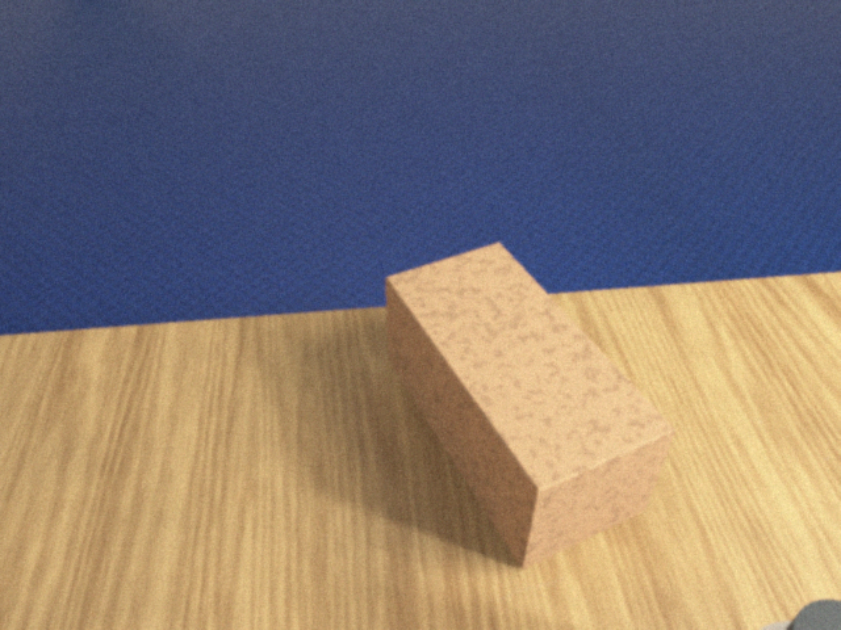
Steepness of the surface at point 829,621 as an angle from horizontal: 0 degrees
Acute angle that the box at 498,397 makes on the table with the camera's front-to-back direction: 26 degrees
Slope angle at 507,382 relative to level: 0 degrees
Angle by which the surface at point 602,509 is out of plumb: 0 degrees
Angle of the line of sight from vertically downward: 47 degrees
